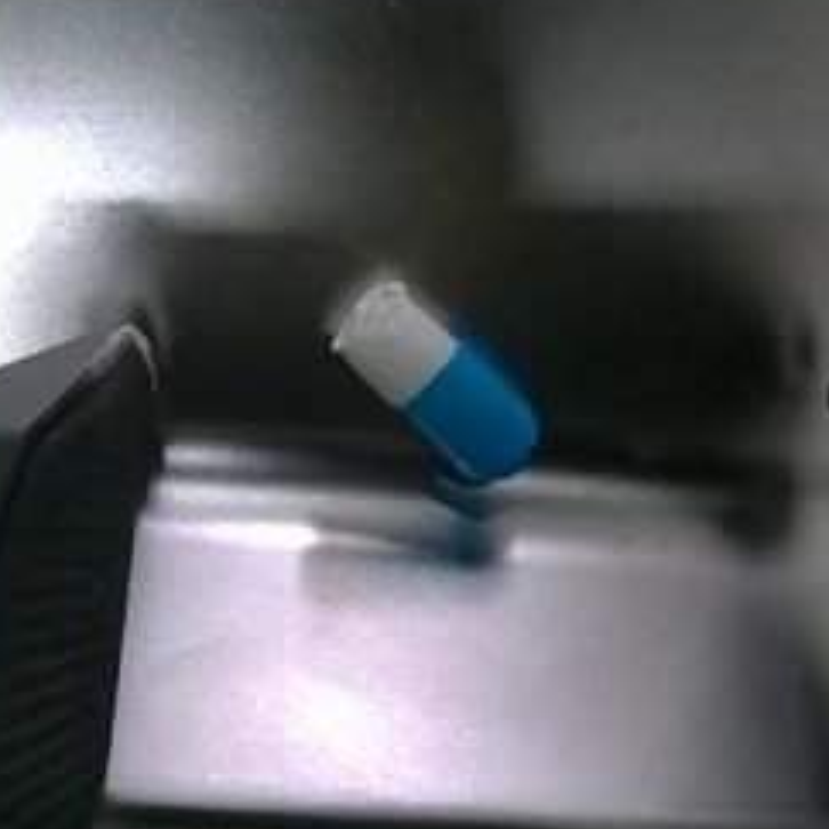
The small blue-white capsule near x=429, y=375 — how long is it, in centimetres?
Roughly 1.8 centimetres at its longest.
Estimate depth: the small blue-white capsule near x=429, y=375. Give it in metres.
It's roughly 0.104 metres from the lens.
